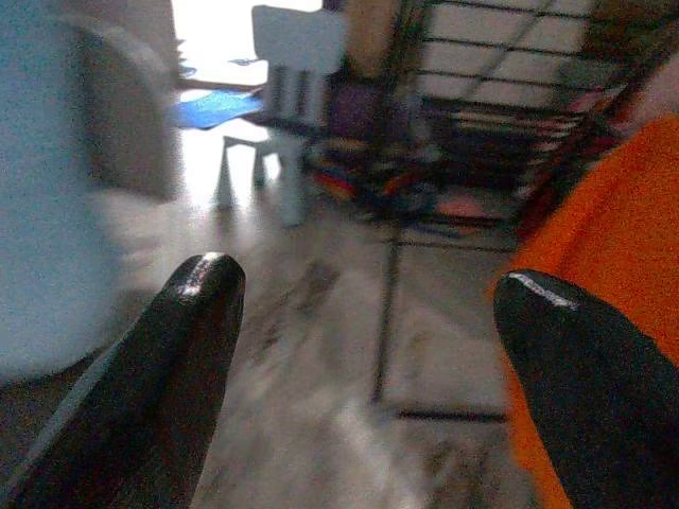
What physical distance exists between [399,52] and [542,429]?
914 millimetres

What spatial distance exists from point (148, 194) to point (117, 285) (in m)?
0.107

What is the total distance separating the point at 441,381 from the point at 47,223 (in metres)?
0.825

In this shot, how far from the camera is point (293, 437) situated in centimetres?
84.2

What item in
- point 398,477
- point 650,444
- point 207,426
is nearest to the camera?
point 650,444

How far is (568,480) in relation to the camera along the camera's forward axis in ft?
0.241

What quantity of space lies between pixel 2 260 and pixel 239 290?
0.445 meters

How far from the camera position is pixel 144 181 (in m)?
0.481

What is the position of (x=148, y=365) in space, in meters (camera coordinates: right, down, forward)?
(-0.028, 0.016, 0.061)

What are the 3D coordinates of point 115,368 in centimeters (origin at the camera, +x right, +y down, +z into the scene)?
(-3.2, 1.6, 6.0)

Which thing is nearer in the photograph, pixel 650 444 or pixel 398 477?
pixel 650 444

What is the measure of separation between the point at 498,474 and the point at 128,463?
0.940m

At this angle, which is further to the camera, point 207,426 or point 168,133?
point 168,133

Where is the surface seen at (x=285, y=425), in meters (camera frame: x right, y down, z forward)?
(-0.110, 0.344, 0.856)

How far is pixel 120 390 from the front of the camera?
0.058 m

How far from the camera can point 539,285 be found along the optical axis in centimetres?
8.7

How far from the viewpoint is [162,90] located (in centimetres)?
46.6

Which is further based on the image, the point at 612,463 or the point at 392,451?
the point at 392,451

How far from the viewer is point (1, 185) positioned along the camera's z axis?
40.8cm

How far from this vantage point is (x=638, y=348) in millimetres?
66

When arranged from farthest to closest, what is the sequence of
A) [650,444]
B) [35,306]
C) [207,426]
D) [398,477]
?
[398,477], [35,306], [207,426], [650,444]

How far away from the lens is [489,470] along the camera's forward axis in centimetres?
83.7

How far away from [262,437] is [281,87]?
105.5 centimetres
